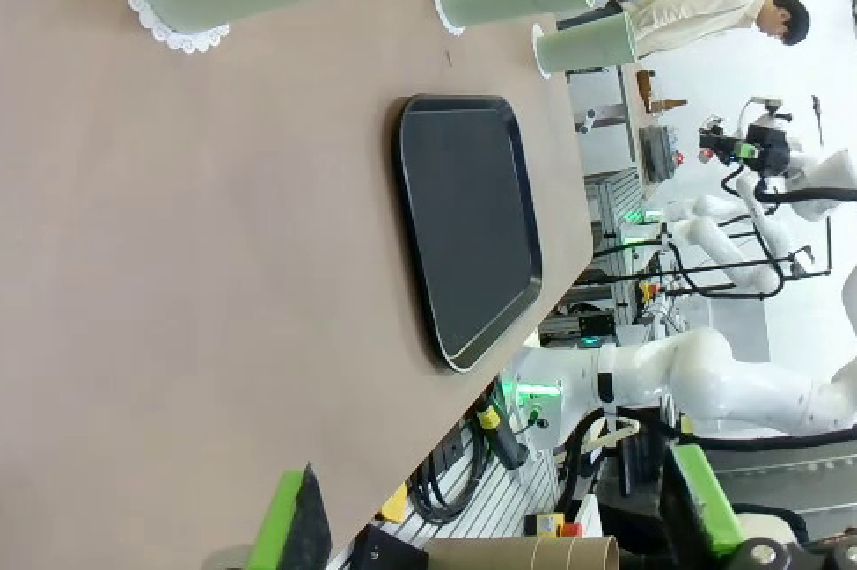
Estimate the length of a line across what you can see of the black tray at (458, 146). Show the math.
True size ≈ 27.7 cm
Edges: (448, 97), (491, 344)
Size in pixels = sqrt((491 - 448)^2 + (344 - 97)^2) = 251 px
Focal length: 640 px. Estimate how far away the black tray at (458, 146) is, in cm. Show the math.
Depth = focal length * true size / size in pixels = 640 * 27.7 / 251 = 70.6 cm
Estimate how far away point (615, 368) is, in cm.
104.1
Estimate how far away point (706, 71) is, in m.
3.321
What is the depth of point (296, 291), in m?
0.401
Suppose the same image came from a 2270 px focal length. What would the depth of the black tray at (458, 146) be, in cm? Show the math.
Depth = focal length * true size / size in pixels = 2270 * 27.7 / 251 = 250.5 cm
